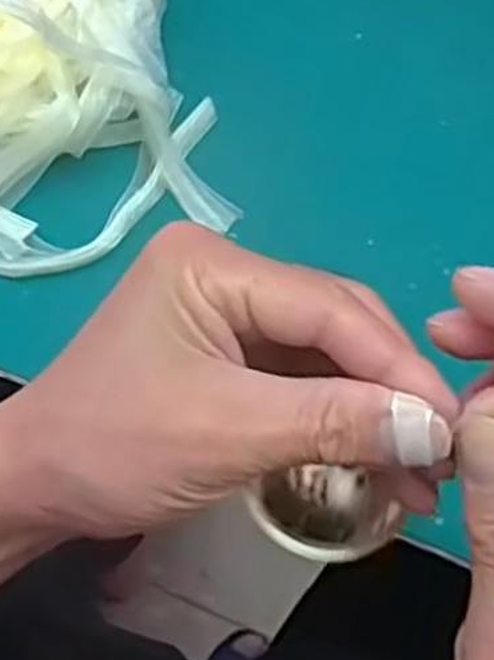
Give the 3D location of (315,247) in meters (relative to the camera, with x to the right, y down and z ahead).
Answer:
(0.035, -0.044, 0.490)

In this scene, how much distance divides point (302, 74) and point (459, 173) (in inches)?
4.12

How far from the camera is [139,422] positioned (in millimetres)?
259

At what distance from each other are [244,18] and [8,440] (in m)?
0.346

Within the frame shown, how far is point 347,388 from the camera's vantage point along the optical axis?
266 millimetres

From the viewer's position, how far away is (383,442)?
262mm

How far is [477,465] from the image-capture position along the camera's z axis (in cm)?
25.9

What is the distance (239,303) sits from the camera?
0.265 m

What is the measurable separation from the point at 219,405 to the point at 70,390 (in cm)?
4.6

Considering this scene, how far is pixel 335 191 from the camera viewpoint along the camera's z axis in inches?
19.81

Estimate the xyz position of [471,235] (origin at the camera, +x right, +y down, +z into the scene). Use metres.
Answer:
(0.115, -0.050, 0.495)

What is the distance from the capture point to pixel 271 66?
20.78 inches

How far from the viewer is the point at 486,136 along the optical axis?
517 mm

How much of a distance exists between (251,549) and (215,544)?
0.149 ft

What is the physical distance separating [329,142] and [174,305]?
276 millimetres

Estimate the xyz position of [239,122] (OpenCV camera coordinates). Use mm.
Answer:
(-4, -117, 512)

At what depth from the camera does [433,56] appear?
1.755 ft

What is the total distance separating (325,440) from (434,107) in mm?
316
